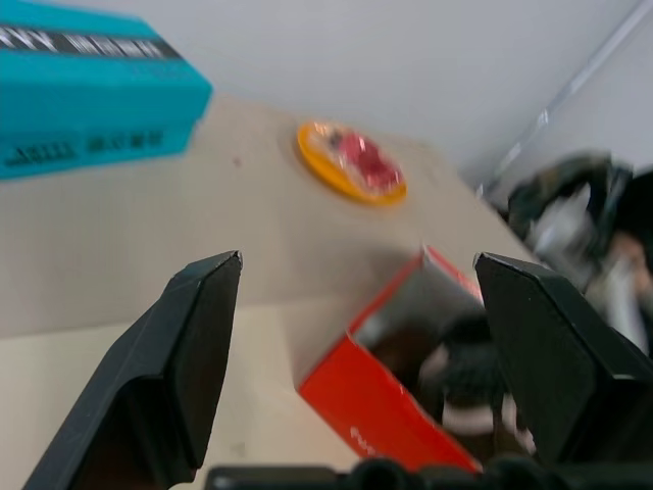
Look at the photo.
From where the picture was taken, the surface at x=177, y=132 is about 17 in away.
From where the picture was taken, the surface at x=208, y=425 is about 3 in away.
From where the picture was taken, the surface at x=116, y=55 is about 15 in away.
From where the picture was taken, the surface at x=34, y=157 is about 13 in away.
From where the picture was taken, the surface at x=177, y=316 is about 3 in away.
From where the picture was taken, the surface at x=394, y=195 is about 24 in away.
